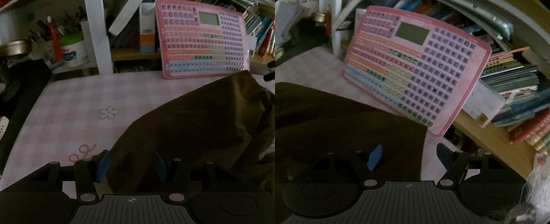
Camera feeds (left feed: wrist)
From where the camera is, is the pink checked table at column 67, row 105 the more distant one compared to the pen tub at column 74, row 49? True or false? False
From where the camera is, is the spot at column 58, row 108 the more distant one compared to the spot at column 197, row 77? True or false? False
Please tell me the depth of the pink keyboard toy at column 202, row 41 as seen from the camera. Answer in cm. 34.8
